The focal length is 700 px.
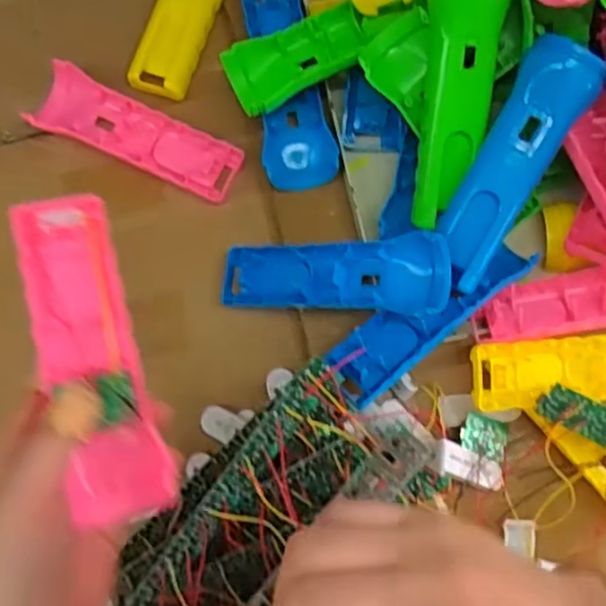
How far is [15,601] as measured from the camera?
0.274 m

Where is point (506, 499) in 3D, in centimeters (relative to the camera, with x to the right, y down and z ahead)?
(13.4, 12.9, 44.9)

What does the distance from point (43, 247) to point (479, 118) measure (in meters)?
0.263

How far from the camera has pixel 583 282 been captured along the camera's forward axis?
457mm

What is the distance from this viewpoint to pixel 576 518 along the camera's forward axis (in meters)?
0.459

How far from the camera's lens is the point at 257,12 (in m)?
0.508

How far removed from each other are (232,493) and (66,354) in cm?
12.0

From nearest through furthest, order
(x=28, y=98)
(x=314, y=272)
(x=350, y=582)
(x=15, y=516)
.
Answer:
(x=350, y=582)
(x=15, y=516)
(x=314, y=272)
(x=28, y=98)

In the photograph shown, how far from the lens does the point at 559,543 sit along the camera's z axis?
0.462 m

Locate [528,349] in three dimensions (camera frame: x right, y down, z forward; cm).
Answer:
(14.3, 2.9, 43.6)

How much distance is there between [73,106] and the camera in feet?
1.673

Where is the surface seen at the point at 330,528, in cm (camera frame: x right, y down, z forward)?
(0.9, 7.6, 23.4)

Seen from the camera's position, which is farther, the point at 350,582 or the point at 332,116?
the point at 332,116

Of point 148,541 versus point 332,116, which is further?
point 332,116

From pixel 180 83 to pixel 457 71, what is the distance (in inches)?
7.93

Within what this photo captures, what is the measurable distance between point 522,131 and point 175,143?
241mm

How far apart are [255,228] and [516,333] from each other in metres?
0.200

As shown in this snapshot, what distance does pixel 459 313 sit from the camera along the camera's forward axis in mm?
443

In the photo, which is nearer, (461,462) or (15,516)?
(15,516)

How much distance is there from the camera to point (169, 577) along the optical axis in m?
0.381

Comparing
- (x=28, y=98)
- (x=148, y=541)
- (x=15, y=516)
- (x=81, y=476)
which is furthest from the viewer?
(x=28, y=98)

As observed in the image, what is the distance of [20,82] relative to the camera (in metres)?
0.539

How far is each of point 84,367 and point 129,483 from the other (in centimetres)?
5.8
